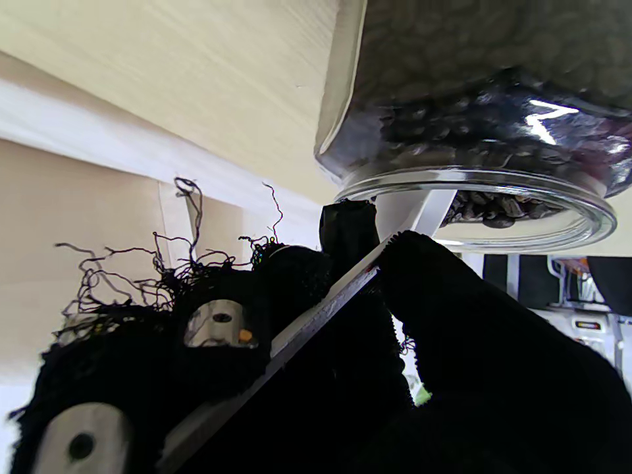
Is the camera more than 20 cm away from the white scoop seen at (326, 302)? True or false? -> false
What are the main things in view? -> Glass jar, dark beans, pale scoop, black gripper fingers
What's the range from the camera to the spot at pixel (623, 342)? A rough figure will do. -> 214 cm
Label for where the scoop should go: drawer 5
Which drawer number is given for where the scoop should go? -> Drawer 5
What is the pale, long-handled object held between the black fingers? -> A scoop
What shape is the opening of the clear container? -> The opening is round.
